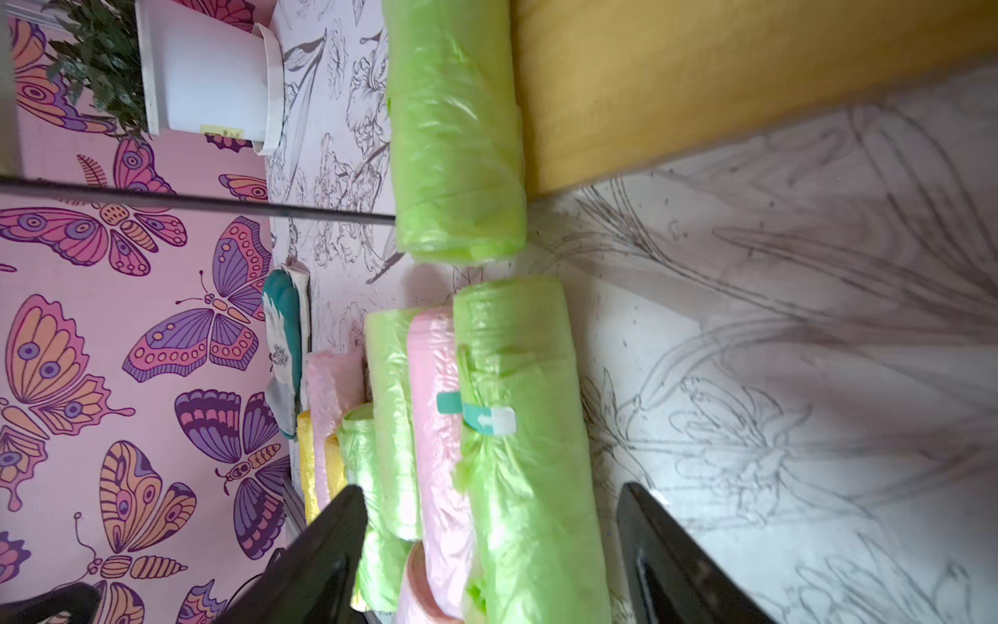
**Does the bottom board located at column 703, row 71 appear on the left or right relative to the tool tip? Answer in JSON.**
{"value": "right"}

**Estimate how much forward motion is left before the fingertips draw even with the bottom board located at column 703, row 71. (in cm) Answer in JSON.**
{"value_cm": 6.4}

